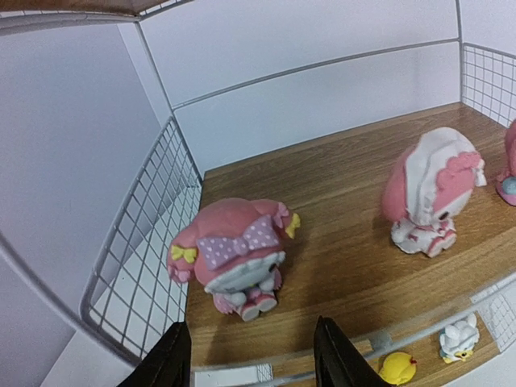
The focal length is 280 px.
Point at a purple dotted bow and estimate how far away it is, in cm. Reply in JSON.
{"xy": [219, 250], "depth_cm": 10.5}
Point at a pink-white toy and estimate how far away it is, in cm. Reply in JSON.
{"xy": [436, 173], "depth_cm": 9.1}
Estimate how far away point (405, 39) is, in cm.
37.8
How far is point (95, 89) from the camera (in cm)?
51.4
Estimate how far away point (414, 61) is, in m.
0.397
